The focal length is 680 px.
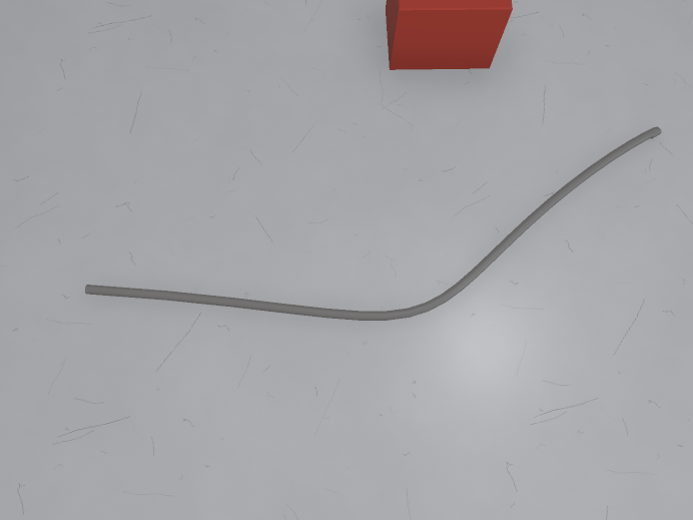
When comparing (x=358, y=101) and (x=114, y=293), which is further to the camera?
(x=358, y=101)

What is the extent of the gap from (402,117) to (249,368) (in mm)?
209

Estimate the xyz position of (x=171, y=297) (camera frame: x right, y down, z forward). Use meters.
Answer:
(-0.113, 0.024, 0.439)

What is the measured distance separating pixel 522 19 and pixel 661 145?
142 mm

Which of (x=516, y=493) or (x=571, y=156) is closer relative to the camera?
(x=516, y=493)

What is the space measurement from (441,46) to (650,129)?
16.3cm

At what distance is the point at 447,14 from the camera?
449mm

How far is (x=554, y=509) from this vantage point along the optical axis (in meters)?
0.410

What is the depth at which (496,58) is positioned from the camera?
512mm

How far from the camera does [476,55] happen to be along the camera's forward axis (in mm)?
492

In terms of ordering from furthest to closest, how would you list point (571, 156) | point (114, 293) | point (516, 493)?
1. point (571, 156)
2. point (114, 293)
3. point (516, 493)

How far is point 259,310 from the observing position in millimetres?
441

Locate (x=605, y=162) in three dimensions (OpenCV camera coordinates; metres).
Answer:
(0.183, -0.069, 0.481)

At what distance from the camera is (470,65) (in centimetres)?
50.4

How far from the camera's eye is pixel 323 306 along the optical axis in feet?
1.465

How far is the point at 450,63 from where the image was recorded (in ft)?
1.642

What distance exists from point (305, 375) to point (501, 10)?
26.9 cm
